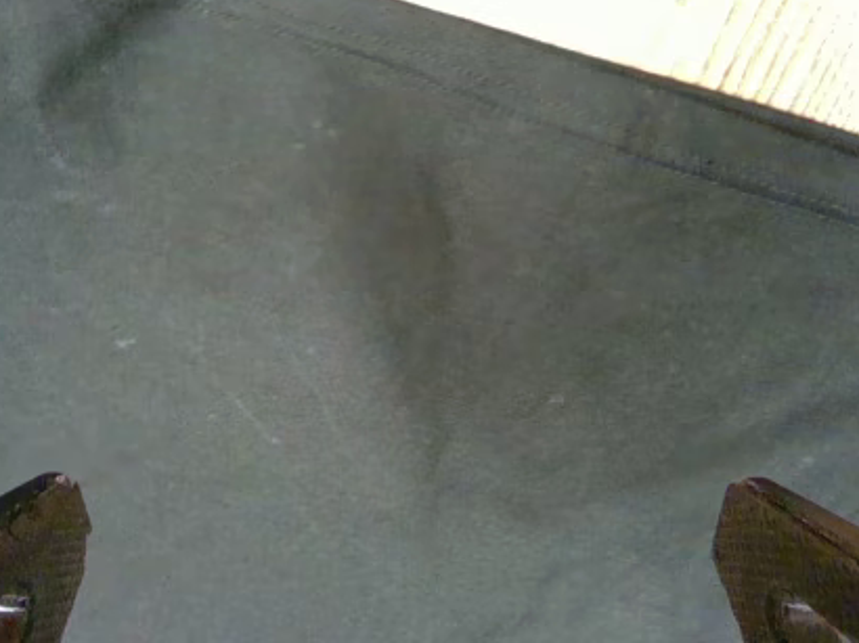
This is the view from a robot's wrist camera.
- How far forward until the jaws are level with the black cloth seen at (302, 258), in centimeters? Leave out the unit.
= 11.7
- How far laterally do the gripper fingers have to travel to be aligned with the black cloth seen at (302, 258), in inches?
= 1.2 to the left
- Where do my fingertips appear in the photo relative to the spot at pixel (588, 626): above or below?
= above
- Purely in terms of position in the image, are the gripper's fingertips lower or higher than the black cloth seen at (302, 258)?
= lower
